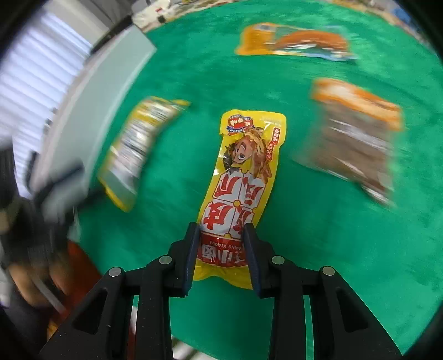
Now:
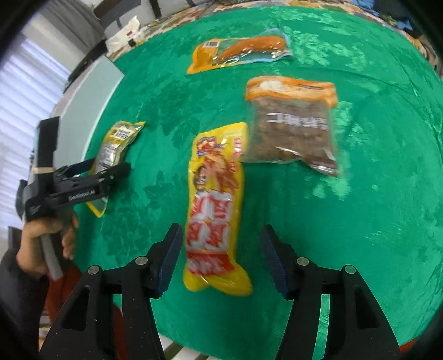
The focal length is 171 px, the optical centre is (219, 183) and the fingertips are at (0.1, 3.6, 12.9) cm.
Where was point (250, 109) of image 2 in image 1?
[312, 109]
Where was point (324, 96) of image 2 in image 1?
[390, 118]
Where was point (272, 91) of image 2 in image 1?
[343, 98]
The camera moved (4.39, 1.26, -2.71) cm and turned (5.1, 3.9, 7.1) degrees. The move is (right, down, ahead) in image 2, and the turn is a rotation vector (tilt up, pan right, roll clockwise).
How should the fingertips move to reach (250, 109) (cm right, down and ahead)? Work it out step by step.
Match in image 1: (312, 109)
Lens distortion: too large to triangulate
Depth ≈ 18.0 cm
Right of the camera ≈ 3.5 cm
Down from the camera ≈ -8.4 cm
Offset = (right, down, depth) - fingertips = (3.5, -8.4, 18.0) - (0.1, 3.6, 12.9) = (3.4, -12.0, 5.1) cm
Between the fingers? no
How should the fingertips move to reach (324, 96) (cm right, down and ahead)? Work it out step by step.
Match in image 1: (390, 118)
Lens distortion: too large to triangulate
Depth ≈ 14.7 cm
Right of the camera ≈ 11.8 cm
Down from the camera ≈ -9.7 cm
Offset = (right, down, depth) - fingertips = (11.8, -9.7, 14.7) - (0.1, 3.6, 12.9) = (11.7, -13.3, 1.8) cm
Between the fingers? no
